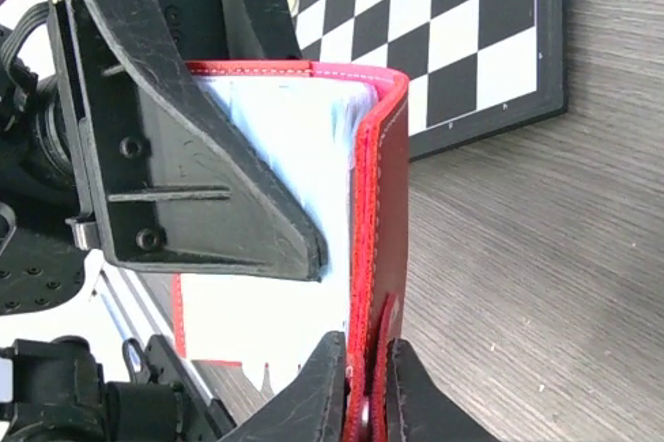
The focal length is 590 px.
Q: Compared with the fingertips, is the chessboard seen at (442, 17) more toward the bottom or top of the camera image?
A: top
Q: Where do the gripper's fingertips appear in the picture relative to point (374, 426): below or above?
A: above
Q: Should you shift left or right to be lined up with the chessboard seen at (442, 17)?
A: right
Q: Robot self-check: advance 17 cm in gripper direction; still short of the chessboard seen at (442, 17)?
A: yes
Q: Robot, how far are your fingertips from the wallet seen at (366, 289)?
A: roughly 3.8 cm
